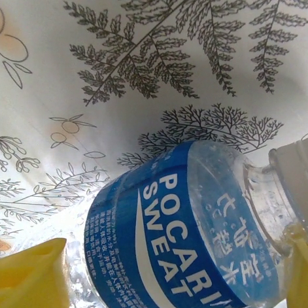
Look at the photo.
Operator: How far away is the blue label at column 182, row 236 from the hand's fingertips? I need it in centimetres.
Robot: About 2.7 cm straight-line.
